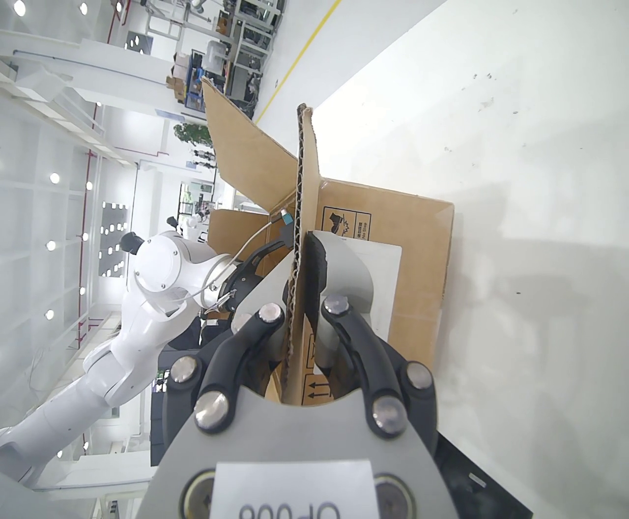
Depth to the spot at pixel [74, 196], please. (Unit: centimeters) Looks like 577.3 cm.
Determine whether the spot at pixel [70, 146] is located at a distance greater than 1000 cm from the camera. No.
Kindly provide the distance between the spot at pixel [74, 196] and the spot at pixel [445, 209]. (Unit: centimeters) Around 831.8 cm.
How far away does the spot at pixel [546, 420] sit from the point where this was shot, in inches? 7.2 in.
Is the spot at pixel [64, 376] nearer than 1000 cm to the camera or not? Yes.
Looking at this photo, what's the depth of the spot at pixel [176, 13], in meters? Approximately 3.955 m.
